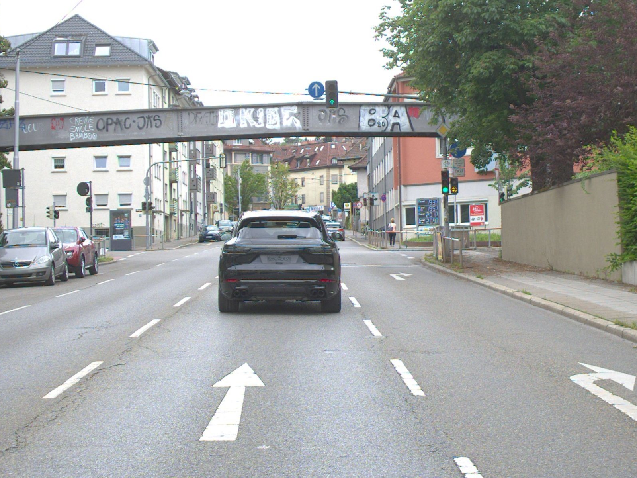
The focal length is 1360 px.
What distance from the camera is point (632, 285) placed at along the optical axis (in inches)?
1032

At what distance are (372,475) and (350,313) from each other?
43.4 feet

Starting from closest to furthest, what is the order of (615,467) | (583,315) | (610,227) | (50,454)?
(615,467) → (50,454) → (583,315) → (610,227)

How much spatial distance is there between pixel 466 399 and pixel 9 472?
14.6ft

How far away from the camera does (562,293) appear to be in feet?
82.2

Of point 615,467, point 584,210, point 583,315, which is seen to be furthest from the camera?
point 584,210

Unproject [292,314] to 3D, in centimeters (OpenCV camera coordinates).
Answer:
(-41, 118, 2154)

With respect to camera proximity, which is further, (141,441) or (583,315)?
(583,315)

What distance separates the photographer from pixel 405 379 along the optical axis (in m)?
13.0

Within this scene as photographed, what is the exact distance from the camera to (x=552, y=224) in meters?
35.7

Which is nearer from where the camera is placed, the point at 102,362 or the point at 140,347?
the point at 102,362

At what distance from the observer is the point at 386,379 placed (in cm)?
1296

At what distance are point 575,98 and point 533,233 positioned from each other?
7294 mm

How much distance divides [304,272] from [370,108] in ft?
111

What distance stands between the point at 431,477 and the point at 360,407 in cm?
313

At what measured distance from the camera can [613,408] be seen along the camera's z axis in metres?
11.1

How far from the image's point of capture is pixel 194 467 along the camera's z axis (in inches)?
336

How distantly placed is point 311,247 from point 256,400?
9386 mm

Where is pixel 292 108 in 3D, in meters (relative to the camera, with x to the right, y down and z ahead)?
(-1.01, -5.13, 54.19)

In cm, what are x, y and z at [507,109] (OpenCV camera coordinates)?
(524, -358, 3799)

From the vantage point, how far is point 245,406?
11.3m

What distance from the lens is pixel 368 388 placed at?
1227 cm
